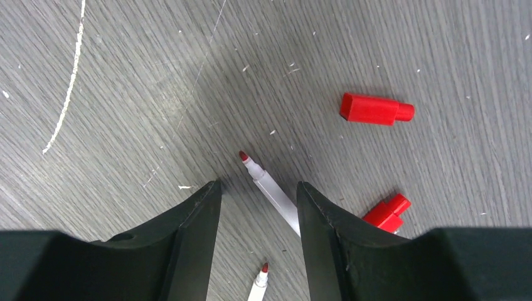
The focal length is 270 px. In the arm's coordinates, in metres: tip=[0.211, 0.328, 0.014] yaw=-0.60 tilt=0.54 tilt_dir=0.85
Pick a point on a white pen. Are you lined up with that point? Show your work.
White pen: pixel (276, 195)
Going straight down, the gripper lands at: (256, 184)
Error right in the picture ~ 0.011 m
Error up in the picture ~ -0.007 m
Picture right, in the arm's axes = (cos(yaw), sin(yaw)) = (cos(-0.60), sin(-0.60)) = (0.825, -0.565)
Picture up, in the arm's axes = (-sin(yaw), cos(yaw)) = (0.565, 0.825)
Move = error right * picture right + error up * picture up = 0.011 * (0.825, -0.565) + (-0.007) * (0.565, 0.825) = (0.005, -0.012) m
New position = tip + move = (0.211, 0.328) + (0.005, -0.012) = (0.216, 0.316) m
Distance to move = sqrt(0.005**2 + (-0.012)**2) = 0.013 m
Lined up (within 0.02 m)? 0.013 < 0.02, so yes
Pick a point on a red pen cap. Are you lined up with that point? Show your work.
Red pen cap: pixel (362, 109)
Going straight down, the gripper lands at: (256, 184)
Error right in the picture ~ 0.049 m
Error up in the picture ~ 0.045 m
Picture right, in the arm's axes = (cos(yaw), sin(yaw)) = (cos(-0.60), sin(-0.60)) = (0.825, -0.565)
Picture up, in the arm's axes = (-sin(yaw), cos(yaw)) = (0.565, 0.825)
Move = error right * picture right + error up * picture up = 0.049 * (0.825, -0.565) + 0.045 * (0.565, 0.825) = (0.066, 0.009) m
New position = tip + move = (0.211, 0.328) + (0.066, 0.009) = (0.277, 0.337) m
Distance to move = sqrt(0.066**2 + 0.009**2) = 0.067 m
Lined up (within 0.02 m)? 0.067 >= 0.02, so no
